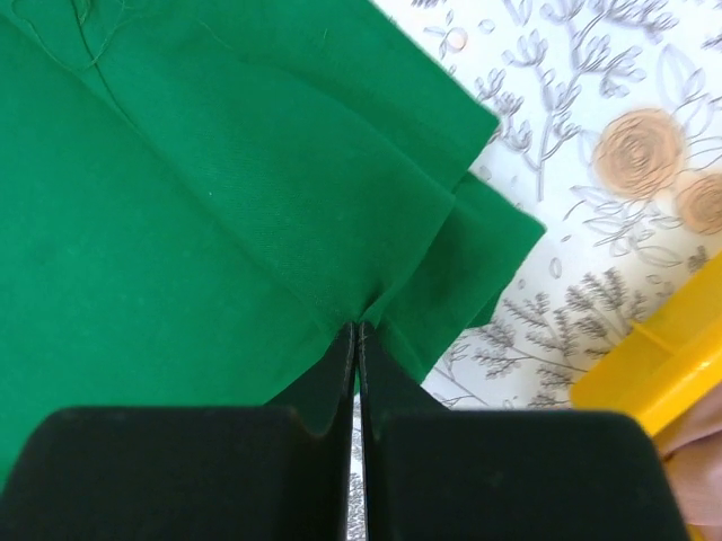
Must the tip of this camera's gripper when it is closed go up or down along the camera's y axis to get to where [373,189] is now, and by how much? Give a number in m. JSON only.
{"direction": "up", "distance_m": 0.057}

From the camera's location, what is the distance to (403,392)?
88mm

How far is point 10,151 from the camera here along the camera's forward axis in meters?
0.214

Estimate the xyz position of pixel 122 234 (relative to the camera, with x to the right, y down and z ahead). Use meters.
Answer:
(-0.120, -0.020, 0.222)

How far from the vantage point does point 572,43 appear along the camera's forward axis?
18.8 centimetres

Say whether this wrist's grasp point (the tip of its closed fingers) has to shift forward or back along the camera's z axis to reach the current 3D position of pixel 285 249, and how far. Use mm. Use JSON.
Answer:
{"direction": "forward", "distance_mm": 57}

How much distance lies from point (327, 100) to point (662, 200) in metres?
0.160

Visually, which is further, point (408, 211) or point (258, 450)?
point (408, 211)

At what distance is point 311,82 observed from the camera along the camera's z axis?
0.199 m

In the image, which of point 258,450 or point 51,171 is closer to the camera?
point 258,450

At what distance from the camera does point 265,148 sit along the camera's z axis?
0.655 feet

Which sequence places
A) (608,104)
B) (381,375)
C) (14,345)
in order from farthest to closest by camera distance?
1. (14,345)
2. (608,104)
3. (381,375)

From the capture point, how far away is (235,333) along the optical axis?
232mm

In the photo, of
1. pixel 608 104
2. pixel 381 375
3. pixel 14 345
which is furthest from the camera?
pixel 14 345

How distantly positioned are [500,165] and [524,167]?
0.011 metres

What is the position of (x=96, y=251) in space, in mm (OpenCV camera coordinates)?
(-136, -12, 225)

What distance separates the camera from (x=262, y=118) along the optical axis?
7.81 inches

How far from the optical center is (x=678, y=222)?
204 mm

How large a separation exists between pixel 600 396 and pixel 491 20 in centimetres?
17.5

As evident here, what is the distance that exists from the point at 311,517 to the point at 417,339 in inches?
5.76

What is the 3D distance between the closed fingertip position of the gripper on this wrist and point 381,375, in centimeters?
5.2

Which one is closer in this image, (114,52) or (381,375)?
(381,375)

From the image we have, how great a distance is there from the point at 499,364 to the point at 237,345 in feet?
0.448

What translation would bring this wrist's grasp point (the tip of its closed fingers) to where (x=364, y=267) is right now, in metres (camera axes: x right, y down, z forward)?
(0.003, -0.023, 0.051)

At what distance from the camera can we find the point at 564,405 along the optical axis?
230 mm

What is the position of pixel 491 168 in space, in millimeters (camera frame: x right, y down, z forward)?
(60, -49, 203)

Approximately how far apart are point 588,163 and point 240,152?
0.158m
